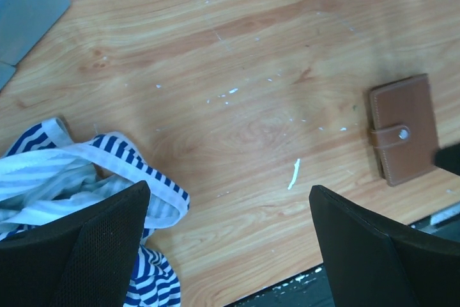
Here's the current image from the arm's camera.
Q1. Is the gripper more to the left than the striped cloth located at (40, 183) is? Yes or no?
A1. No.

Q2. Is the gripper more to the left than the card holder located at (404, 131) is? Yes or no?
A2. Yes.

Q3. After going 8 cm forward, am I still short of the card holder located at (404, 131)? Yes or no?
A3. Yes.

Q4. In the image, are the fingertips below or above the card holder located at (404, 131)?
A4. Below.

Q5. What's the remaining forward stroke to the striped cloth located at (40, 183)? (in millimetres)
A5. 34

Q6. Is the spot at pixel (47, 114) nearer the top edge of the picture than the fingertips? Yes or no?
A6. Yes.

